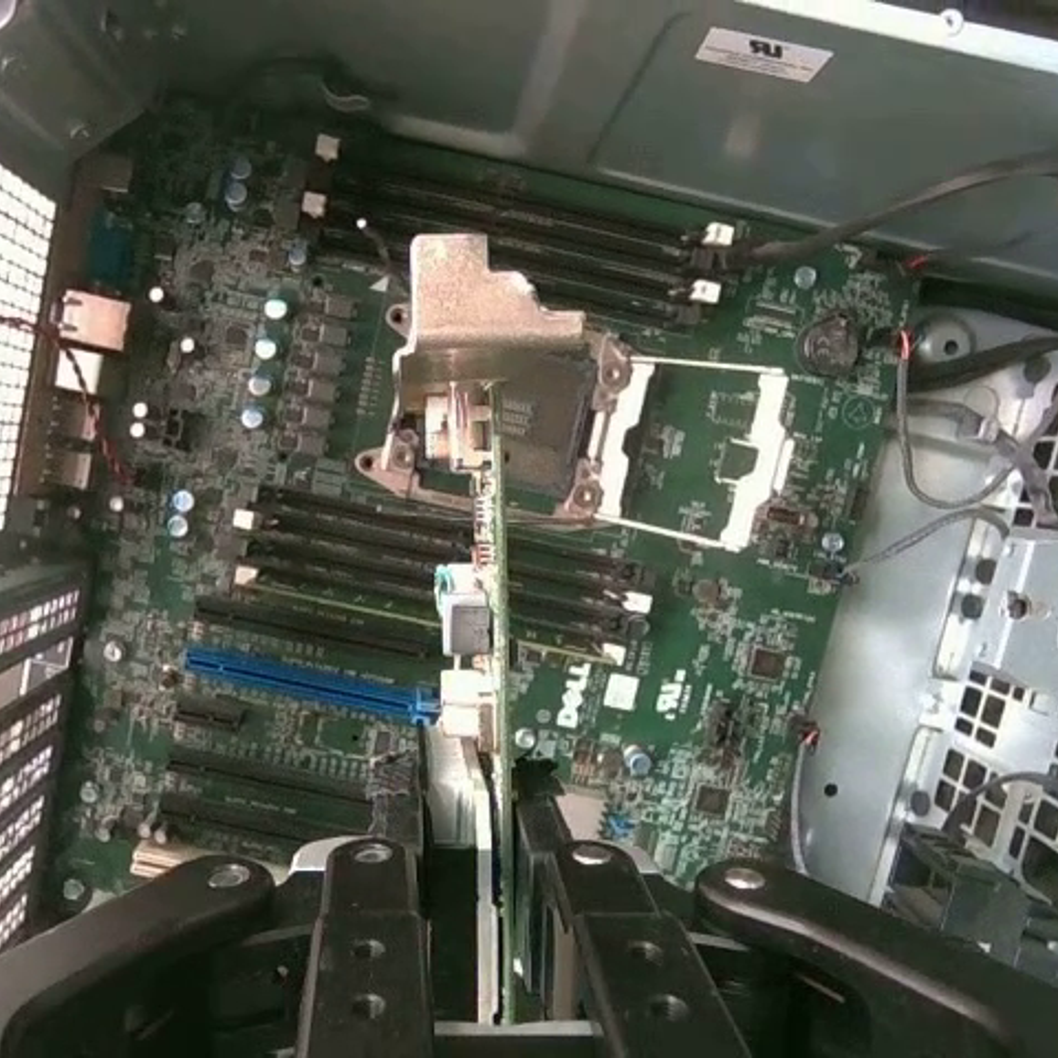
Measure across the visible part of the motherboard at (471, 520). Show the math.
True size ≈ 29.0 cm
Opposite edges: (98, 502), (853, 540)
Size in pixels = √((853 - 98)² + (540 - 502)²) = 756 px
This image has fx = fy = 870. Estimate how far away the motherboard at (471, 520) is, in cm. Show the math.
Distance from the camera = focal length × true size / size in pixels = 870 × 29.0 / 756 = 33.4 cm
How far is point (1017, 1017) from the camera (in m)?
0.077
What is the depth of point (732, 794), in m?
0.343
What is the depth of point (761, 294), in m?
0.324
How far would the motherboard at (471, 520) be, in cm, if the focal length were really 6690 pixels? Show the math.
Distance from the camera = focal length × true size / size in pixels = 6690 × 29.0 / 756 = 256.6 cm
